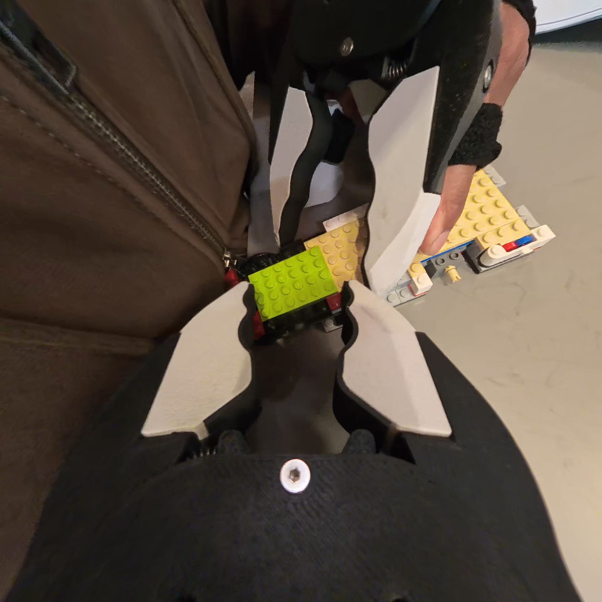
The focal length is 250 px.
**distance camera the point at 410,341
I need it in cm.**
8.8 centimeters

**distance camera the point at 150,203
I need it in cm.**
9.7 centimeters

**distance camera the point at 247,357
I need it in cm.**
8.2 centimeters

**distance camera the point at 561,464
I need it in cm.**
11.7 centimeters

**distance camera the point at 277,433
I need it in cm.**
14.9 centimeters

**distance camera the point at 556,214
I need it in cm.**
15.3 centimeters

